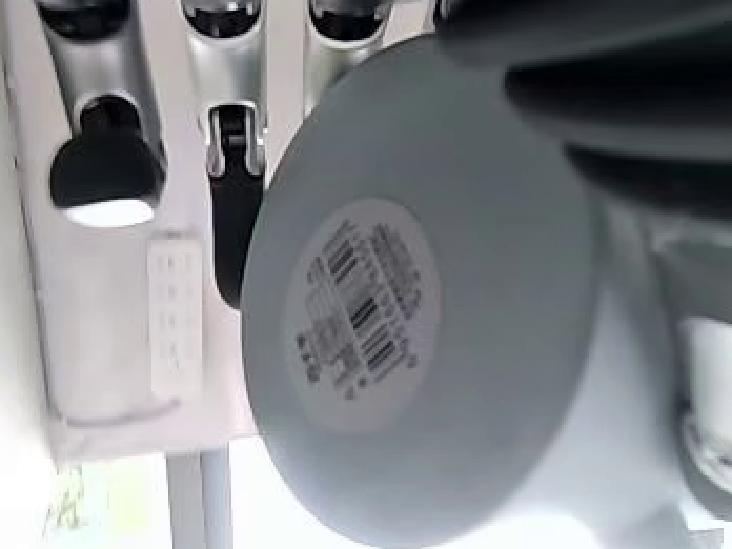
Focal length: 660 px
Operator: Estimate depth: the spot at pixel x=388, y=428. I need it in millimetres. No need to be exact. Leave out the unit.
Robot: 100
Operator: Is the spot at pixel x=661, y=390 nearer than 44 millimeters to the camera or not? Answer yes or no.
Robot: No
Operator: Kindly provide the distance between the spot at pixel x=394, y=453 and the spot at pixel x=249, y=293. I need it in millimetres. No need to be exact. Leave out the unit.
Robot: 52
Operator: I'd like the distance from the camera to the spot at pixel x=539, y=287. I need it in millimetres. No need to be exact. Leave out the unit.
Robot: 85
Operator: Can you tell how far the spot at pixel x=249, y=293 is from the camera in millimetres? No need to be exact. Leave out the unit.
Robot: 136
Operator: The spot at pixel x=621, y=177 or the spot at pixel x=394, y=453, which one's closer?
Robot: spot at pixel x=621, y=177
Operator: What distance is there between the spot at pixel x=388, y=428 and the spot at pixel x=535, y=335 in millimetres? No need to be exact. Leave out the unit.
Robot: 29
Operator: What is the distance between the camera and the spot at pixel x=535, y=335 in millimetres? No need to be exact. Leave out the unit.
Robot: 85
